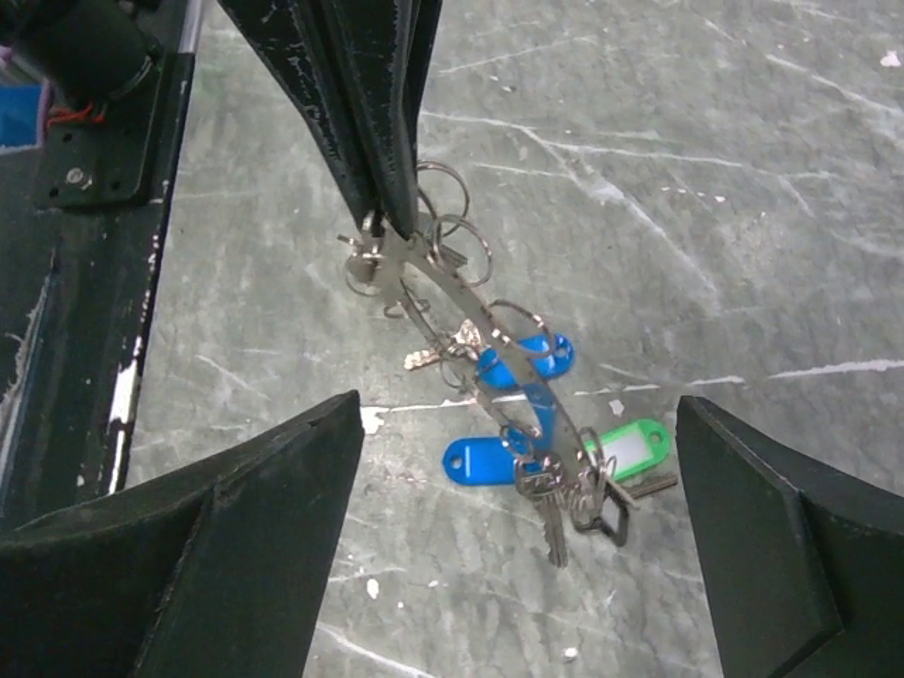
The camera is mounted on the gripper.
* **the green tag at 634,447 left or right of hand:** right
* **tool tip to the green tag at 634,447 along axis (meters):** 0.066
